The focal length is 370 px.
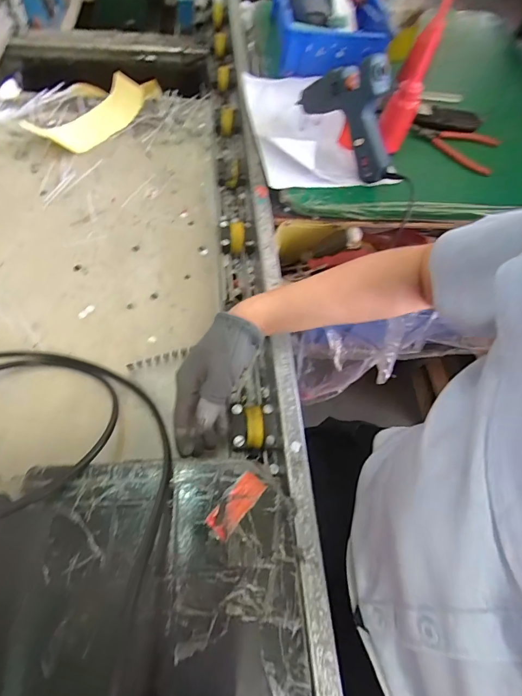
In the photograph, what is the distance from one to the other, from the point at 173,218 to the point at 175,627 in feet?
1.774

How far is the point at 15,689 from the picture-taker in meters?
0.280

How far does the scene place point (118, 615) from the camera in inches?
12.26

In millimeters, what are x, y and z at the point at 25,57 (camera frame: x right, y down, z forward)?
(-657, -813, 902)

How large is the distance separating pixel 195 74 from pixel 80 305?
85.8 cm

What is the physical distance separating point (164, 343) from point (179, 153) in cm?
42.5

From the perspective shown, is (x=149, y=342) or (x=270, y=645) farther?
(x=149, y=342)

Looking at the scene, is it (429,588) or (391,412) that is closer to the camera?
(429,588)

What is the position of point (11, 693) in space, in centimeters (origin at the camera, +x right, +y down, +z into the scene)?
(-18.9, 25.6, 27.9)

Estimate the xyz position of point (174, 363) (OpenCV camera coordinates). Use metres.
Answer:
(-0.119, 0.018, 0.491)

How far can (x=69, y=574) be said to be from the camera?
31.9cm

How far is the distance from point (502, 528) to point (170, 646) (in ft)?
0.862

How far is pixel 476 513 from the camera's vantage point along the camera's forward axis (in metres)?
0.228

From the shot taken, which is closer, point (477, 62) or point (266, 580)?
point (266, 580)

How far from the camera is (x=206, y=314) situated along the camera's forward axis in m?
0.540

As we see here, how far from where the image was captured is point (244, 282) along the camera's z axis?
1.803ft

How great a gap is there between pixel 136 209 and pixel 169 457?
17.53 inches

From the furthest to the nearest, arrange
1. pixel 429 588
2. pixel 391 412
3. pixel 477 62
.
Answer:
pixel 391 412
pixel 477 62
pixel 429 588

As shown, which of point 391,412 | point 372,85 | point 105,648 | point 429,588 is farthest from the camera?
point 391,412

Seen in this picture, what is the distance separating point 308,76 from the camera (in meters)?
0.691

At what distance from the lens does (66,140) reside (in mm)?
618

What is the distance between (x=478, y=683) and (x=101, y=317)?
506mm

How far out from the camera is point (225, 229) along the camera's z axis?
550 millimetres
